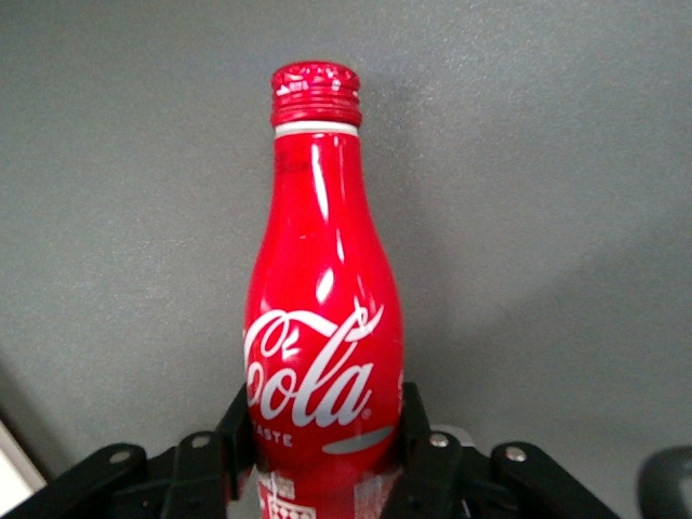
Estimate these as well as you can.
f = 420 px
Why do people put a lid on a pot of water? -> To make it boil faster
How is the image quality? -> Slightly soft and grainy, but clear enough
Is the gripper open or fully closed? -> It is partly open, with its black fingers on either side of a red bottle.
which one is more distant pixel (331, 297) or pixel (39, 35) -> pixel (39, 35)
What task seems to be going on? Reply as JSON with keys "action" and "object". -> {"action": "grasping", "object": "red Coca-Cola bottle"}
